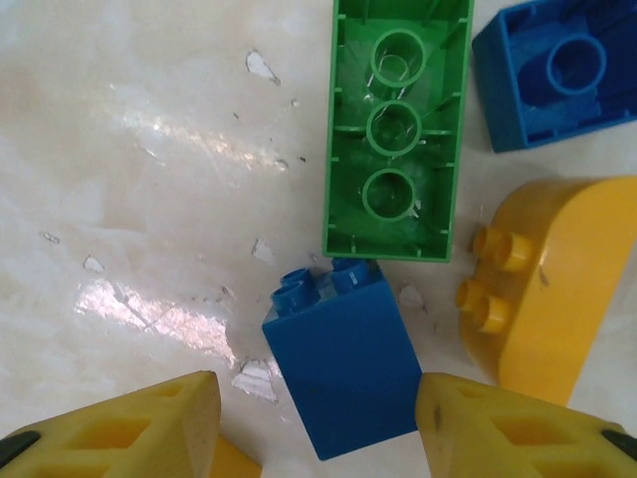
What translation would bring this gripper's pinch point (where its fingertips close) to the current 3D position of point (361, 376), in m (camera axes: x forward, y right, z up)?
(-0.007, 0.009, 0.006)

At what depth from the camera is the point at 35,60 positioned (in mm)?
115

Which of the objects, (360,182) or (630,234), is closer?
(630,234)

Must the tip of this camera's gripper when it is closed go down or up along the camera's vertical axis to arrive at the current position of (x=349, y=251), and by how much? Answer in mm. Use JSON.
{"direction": "up", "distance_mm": 33}

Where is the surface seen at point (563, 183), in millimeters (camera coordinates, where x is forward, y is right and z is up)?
(95, 60, 15)

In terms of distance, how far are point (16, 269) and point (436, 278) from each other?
0.438 ft

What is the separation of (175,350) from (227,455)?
0.037m

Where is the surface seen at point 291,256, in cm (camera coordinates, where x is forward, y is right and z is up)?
(12.0, -0.8, -0.4)

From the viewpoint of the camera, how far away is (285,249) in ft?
0.392

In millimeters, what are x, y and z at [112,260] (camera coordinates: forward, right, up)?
(123, -65, -5)

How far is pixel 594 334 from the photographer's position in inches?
3.48

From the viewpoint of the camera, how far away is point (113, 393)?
0.427 ft

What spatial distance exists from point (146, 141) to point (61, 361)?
0.259ft

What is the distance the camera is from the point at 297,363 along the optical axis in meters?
0.085

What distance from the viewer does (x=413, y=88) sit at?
0.108m

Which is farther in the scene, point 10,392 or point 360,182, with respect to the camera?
point 10,392

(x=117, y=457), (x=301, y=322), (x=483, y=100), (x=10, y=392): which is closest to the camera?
(x=117, y=457)

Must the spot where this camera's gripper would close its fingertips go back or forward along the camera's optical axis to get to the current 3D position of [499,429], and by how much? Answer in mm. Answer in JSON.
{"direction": "back", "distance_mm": 25}

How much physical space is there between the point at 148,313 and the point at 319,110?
0.083 metres

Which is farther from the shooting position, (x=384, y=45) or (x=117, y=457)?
(x=384, y=45)

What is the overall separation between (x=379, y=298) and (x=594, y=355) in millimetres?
83

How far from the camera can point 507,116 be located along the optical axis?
3.71 inches

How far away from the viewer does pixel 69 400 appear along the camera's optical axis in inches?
5.17

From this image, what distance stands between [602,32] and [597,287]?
62 millimetres

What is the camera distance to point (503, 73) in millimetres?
91

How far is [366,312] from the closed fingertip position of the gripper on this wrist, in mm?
25

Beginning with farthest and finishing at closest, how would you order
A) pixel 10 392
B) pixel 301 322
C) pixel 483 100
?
pixel 10 392 → pixel 483 100 → pixel 301 322
